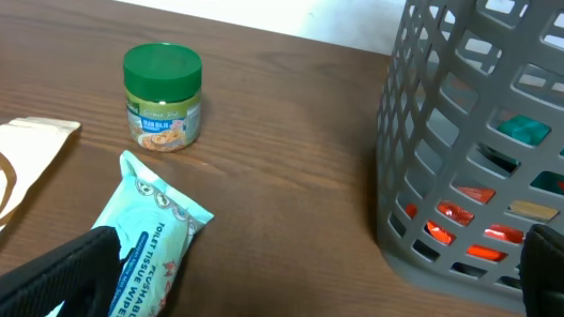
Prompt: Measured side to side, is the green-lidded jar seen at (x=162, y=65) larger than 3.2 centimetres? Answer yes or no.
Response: yes

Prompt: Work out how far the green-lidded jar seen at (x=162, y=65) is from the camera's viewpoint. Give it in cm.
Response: 29.6 centimetres

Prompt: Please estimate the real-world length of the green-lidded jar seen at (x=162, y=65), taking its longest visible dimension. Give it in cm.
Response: 10.0 centimetres

